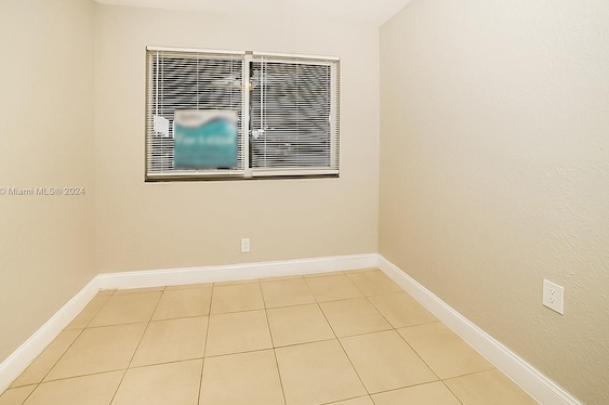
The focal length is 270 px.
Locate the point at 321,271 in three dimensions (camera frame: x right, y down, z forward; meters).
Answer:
(0.16, 0.68, 2.73)

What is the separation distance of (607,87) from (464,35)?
0.87 m

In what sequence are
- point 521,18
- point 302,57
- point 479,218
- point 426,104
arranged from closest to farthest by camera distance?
point 521,18 < point 479,218 < point 426,104 < point 302,57

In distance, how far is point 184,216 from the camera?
93.9 inches

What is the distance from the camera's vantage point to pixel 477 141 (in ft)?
5.43

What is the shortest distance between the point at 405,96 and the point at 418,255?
1319mm

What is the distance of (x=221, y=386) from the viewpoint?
4.50ft

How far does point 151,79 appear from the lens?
2219 mm

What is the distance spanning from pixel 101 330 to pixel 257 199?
147 cm

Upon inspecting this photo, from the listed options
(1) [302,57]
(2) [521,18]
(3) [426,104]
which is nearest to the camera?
(2) [521,18]

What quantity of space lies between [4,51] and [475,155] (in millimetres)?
2620

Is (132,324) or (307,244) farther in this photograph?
(307,244)

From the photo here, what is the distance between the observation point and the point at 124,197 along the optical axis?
225 centimetres

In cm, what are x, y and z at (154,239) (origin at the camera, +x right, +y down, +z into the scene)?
(-134, 33, 235)

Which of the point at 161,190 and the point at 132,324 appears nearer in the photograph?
the point at 132,324

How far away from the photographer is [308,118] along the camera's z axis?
2.58 meters

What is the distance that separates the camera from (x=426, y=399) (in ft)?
4.41

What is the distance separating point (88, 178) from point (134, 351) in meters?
1.39

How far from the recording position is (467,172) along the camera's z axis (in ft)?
5.70

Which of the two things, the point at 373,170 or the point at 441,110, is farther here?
the point at 373,170

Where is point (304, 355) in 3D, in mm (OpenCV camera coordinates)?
(-6, 883, 1607)

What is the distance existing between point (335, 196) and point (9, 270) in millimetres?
2320

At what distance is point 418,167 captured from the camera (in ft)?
7.21
